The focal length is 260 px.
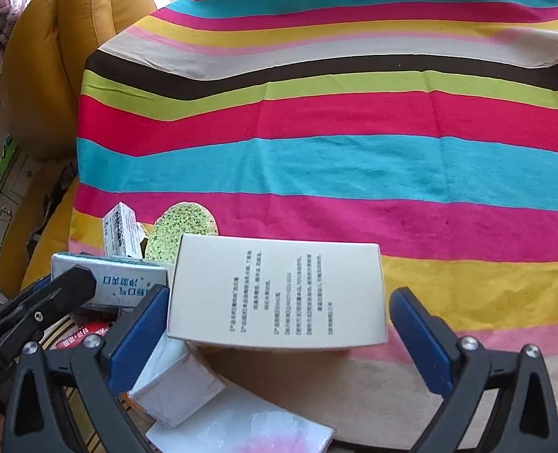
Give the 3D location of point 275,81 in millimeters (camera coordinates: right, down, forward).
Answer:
(-5, -186, 298)

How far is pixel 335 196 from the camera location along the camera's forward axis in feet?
0.634

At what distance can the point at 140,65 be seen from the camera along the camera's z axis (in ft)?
1.068

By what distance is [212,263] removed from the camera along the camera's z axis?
110 mm

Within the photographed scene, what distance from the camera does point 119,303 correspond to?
118mm

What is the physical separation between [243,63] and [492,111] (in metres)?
0.360

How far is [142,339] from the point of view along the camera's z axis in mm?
80

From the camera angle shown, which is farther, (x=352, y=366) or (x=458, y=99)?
(x=458, y=99)

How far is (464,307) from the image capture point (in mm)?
125

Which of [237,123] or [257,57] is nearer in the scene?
[237,123]

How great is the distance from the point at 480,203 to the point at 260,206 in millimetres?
174

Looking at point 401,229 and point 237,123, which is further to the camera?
point 237,123

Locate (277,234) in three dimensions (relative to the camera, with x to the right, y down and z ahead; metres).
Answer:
(-0.001, 0.006, 0.198)

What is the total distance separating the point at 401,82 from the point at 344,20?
0.215 metres

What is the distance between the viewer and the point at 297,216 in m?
0.198

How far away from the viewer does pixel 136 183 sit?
31.4 centimetres

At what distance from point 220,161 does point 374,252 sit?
0.197 meters

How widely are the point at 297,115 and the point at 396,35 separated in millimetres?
216

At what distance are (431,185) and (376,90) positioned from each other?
0.126m

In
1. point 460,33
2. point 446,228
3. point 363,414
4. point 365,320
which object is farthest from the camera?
point 460,33

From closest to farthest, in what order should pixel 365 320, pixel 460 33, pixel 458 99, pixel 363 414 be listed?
pixel 365 320
pixel 363 414
pixel 458 99
pixel 460 33

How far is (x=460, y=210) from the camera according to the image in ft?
0.492

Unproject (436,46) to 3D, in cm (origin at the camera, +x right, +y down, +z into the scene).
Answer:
(20.7, -23.3, 23.2)
